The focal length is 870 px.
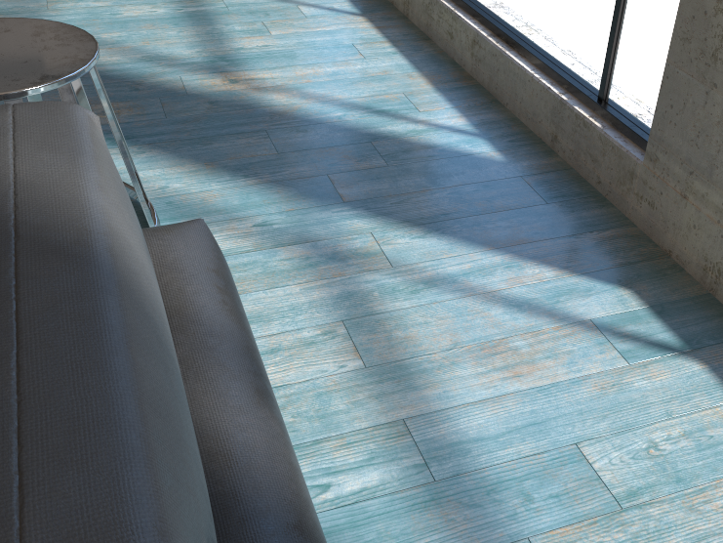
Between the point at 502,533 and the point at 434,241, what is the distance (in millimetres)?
885

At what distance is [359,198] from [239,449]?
4.35 feet

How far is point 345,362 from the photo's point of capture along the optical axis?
5.86 ft

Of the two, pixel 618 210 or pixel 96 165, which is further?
pixel 618 210

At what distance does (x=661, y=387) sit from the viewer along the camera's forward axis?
174 cm

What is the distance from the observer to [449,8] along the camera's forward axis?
3.15 metres

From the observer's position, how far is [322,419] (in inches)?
65.2

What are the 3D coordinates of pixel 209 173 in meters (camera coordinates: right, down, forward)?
(-0.42, -0.27, 2.42)

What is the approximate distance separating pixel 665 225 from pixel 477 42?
1.13 meters

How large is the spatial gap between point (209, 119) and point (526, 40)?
3.45ft

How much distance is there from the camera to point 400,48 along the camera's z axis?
326cm

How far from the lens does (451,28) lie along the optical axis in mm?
3152

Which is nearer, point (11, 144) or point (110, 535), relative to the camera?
point (110, 535)

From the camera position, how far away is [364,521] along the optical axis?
1.46 metres

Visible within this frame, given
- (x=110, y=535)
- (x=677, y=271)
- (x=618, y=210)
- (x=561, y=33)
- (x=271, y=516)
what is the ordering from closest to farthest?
(x=110, y=535), (x=271, y=516), (x=677, y=271), (x=618, y=210), (x=561, y=33)

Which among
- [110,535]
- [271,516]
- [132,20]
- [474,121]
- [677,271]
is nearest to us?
[110,535]

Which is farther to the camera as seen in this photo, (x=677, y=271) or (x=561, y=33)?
(x=561, y=33)

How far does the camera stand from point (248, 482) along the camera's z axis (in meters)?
1.04

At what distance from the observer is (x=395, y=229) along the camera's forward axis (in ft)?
7.25

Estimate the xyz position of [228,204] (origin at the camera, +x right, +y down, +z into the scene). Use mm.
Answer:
(-348, -176, 2289)

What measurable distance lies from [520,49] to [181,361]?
1.94 meters

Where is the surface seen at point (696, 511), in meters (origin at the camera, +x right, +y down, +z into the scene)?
(0.58, 0.42, 1.49)

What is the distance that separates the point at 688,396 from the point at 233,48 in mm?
2149
